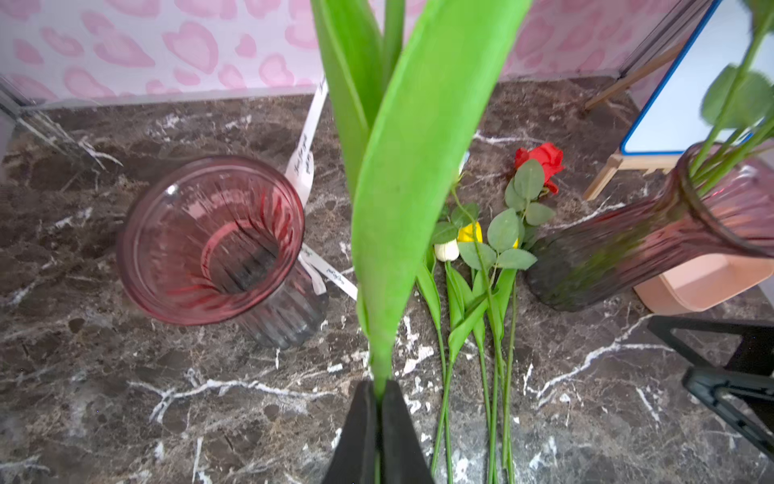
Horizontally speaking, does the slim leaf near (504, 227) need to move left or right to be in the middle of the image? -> Left
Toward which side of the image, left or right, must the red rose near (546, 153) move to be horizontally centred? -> Left
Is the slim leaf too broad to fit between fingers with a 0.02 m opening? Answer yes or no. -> Yes
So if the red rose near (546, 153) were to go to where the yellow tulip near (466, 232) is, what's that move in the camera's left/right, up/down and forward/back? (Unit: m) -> Left by 0.133 m, down by 0.114 m, back by 0.029 m
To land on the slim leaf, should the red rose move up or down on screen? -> Down
